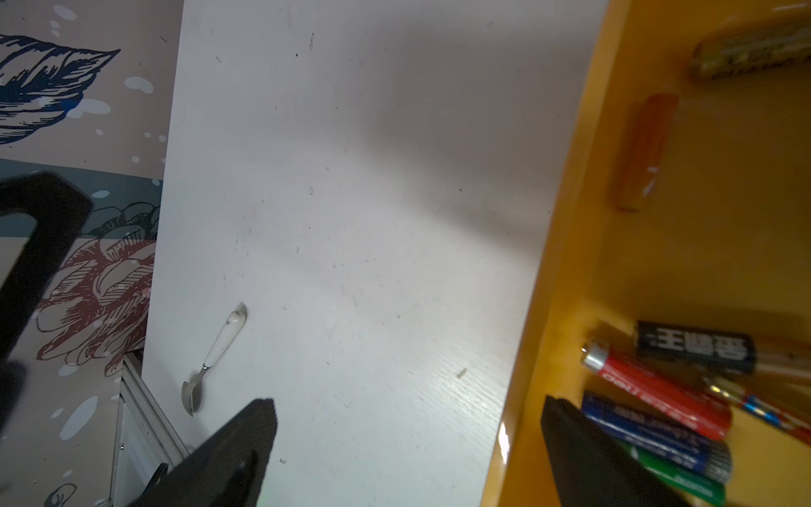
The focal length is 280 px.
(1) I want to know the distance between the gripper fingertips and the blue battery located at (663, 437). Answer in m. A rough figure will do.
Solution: Looks like 0.11 m.
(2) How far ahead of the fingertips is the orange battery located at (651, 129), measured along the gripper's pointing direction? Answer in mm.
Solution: The orange battery located at (651, 129) is 63 mm ahead.
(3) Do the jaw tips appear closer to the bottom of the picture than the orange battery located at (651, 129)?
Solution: Yes.
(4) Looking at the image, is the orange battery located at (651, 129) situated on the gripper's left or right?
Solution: Should be right.
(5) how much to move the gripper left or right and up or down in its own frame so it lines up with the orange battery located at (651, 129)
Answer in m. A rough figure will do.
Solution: To line the gripper up with the orange battery located at (651, 129) in its own frame, it should move 0.10 m right and 0.08 m up.
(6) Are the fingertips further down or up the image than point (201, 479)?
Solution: The fingertips are further up in the image.
